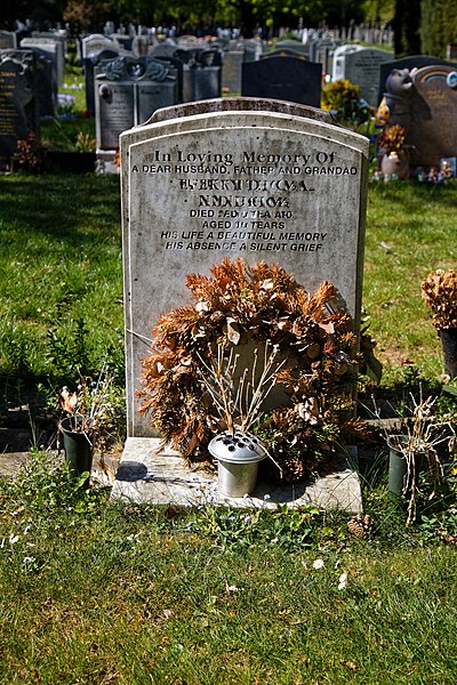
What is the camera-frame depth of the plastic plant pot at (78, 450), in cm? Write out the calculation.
Edge pixels: (71, 417), (81, 476)
True size parallel to the image plane ≈ 30.1 cm
Size in the image = √((81 − 71)² + (476 − 417)²) = 60 px
Focal length ≈ 870 px
Depth = focal length × true size / size in the image = 870 × 30.1 / 60 = 436.4 cm
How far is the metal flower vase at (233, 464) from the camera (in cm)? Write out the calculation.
Edge pixels: (237, 430), (237, 498)
True size parallel to the image plane ≈ 32.9 cm
Size in the image = 498 − 430 = 68 px
Depth = focal length × true size / size in the image = 870 × 32.9 / 68 = 420.9 cm
